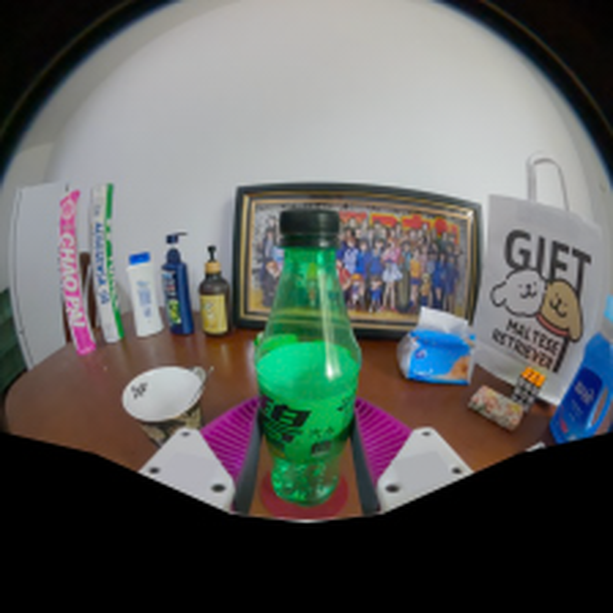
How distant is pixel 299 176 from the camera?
549 millimetres

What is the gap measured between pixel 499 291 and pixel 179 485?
0.523 m

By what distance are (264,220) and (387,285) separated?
0.331 m

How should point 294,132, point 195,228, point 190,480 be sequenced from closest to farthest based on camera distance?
point 190,480 → point 294,132 → point 195,228

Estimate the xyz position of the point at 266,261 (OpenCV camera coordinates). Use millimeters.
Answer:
(-96, -106, 560)

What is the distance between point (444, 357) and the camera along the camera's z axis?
36.4 centimetres

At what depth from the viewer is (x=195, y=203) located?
1.985 feet

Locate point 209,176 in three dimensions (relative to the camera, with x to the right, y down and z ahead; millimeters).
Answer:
(-281, -373, 575)

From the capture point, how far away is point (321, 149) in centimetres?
51.7

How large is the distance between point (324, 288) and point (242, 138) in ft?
2.151

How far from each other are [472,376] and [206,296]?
0.582 meters

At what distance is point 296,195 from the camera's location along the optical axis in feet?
1.699

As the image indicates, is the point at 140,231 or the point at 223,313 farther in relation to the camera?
the point at 140,231

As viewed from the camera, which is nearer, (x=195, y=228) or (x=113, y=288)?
(x=113, y=288)

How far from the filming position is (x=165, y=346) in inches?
18.66

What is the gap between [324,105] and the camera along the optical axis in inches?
18.57

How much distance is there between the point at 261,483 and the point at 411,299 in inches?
18.84

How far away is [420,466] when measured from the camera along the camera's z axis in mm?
69

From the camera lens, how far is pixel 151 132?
1.747ft

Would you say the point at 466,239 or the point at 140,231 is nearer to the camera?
the point at 466,239

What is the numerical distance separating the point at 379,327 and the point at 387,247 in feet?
0.597

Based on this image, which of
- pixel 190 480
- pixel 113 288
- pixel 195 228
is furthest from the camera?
pixel 195 228

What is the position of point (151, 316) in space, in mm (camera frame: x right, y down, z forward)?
(-392, 26, 514)
